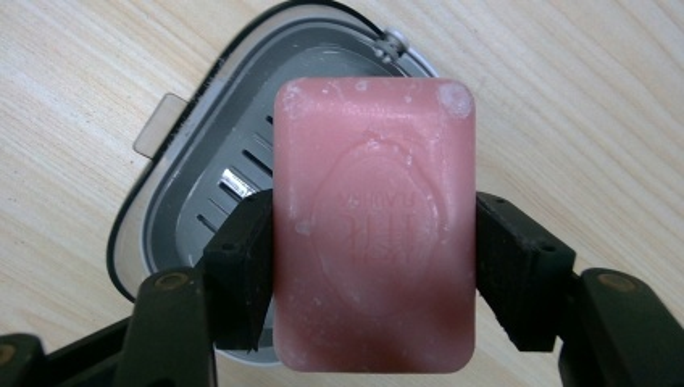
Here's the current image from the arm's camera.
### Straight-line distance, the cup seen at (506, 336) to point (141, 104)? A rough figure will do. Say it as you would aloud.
not in this picture

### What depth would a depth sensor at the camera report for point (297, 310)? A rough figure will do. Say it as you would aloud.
nine centimetres

